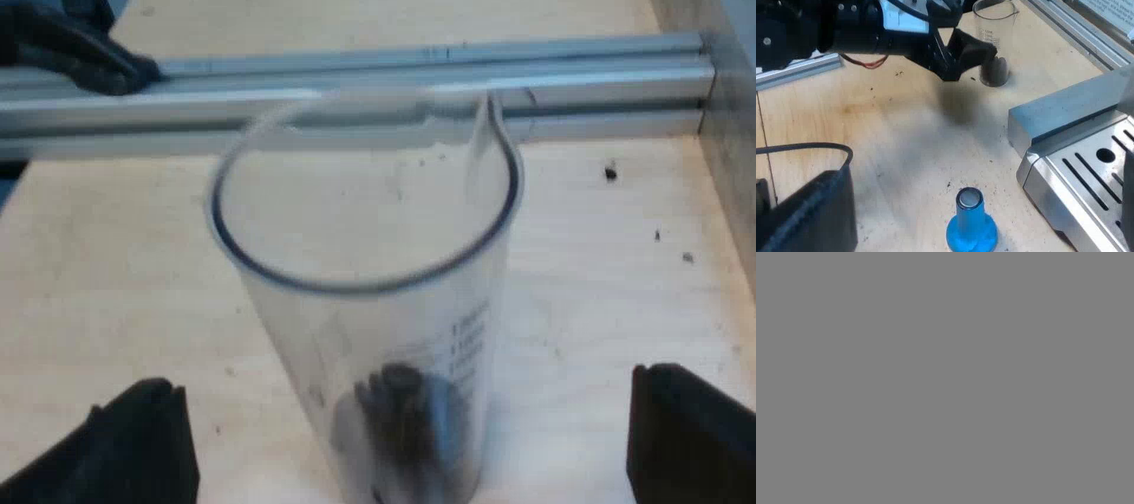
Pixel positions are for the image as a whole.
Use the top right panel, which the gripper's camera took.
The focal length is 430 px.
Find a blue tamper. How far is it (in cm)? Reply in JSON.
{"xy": [971, 225], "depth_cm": 38.8}
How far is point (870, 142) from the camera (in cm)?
52.6
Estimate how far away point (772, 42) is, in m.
0.347
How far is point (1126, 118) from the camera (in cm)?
47.2
